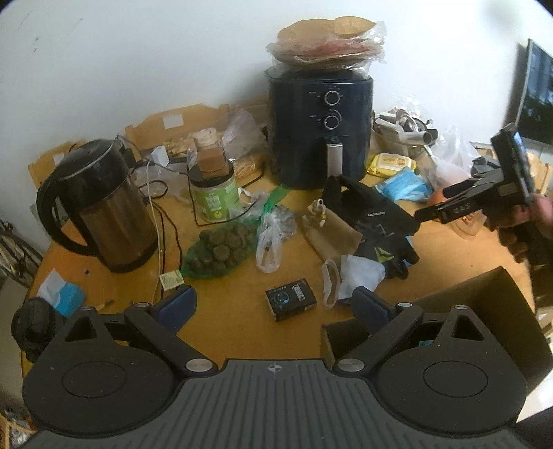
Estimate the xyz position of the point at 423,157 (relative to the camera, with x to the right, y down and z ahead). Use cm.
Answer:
(40.8, -19.6, 59.6)

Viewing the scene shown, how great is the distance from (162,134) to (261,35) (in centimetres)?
47.5

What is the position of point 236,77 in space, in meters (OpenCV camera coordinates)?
(-0.122, -0.496, 0.729)

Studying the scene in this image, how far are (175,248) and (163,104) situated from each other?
0.564 metres

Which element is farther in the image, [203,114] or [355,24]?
[203,114]

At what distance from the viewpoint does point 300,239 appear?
1.654 ft

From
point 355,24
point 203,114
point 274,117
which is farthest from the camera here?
point 203,114

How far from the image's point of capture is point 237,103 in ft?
2.567

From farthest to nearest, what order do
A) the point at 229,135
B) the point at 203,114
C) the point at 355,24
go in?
the point at 203,114, the point at 229,135, the point at 355,24

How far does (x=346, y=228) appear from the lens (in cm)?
42.7

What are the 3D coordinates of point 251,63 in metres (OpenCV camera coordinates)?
(-0.073, -0.534, 0.699)

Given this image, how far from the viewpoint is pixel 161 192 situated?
2.107ft

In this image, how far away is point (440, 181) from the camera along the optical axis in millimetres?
547

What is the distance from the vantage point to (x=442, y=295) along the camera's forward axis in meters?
0.222

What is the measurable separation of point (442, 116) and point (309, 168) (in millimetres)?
752

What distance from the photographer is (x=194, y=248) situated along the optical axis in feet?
1.503

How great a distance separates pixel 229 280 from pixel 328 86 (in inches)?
16.11

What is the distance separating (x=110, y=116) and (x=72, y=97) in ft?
0.665

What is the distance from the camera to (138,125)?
75.4cm

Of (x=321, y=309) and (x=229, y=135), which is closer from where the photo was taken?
(x=321, y=309)

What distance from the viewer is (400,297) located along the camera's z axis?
1.292 feet

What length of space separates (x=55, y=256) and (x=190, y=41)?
75.9cm

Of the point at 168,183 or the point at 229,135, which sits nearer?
the point at 168,183
